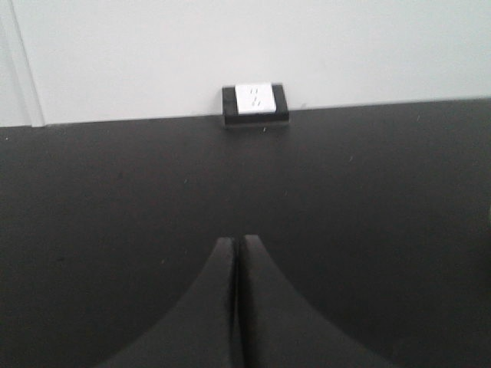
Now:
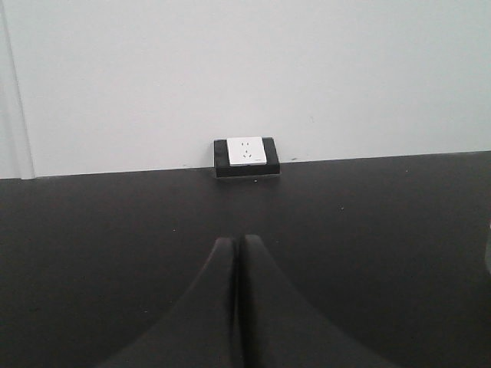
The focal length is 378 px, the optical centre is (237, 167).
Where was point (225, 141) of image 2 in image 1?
[233, 88]
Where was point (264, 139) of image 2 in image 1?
[273, 85]
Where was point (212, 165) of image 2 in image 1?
[220, 112]
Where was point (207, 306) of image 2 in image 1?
on the gripper
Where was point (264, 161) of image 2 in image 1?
[273, 109]
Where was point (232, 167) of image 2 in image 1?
[241, 116]
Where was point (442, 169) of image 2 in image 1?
[454, 115]
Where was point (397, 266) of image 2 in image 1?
[400, 220]
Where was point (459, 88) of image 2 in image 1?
[480, 28]
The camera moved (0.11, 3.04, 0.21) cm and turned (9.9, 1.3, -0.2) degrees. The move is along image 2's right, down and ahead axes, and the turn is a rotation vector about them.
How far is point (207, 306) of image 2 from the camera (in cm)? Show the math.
Same point in image 1: it moves with the camera, so can't triangulate
Depth by eye ≈ 7.8 cm
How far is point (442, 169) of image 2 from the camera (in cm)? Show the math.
Same point in image 1: (454, 115)
Lens distortion: small
Without the rotation = (454, 115) rotated by (-9.9, -1.3, 0.2) degrees = (441, 182)
Parallax in y = 182 - 169 = 13 px
Pixels from centre = 182 - 167 = 15 px
Depth = (focal length × move down - pixels from centre × move ahead) / parallax = (378 × 3.04 - 15 × 0.21) / 13 = (1149.12 - 3.15) / 13 = 1145.97 / 13 = 88.2 cm
